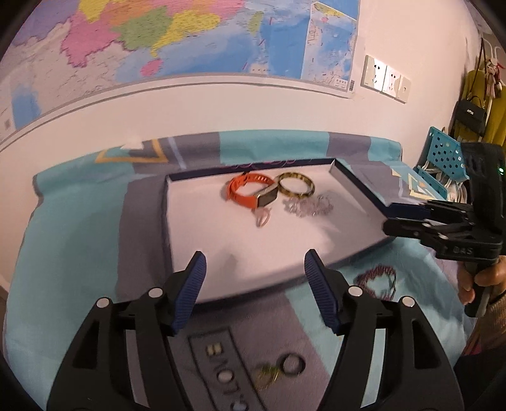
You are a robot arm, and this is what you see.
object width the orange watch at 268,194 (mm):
69
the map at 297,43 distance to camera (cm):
27
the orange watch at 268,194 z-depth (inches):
10
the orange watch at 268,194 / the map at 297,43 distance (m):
0.30
